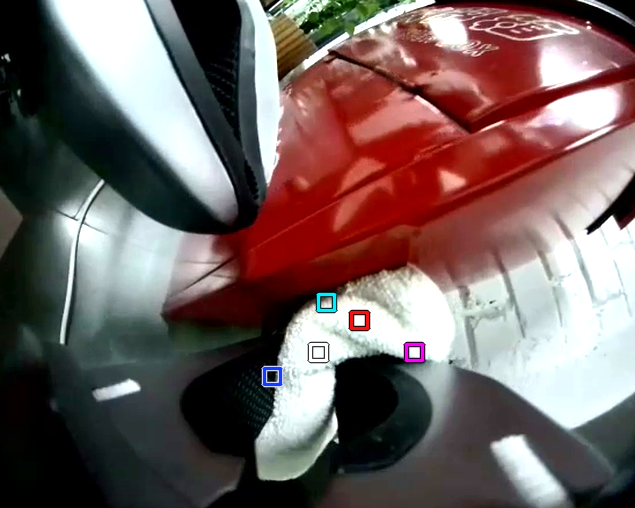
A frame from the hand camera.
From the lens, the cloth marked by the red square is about 2 inches away.
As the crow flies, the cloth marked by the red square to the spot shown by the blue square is 2 inches.
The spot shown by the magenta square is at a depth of 2 inches.
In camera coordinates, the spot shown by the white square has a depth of 2 inches.
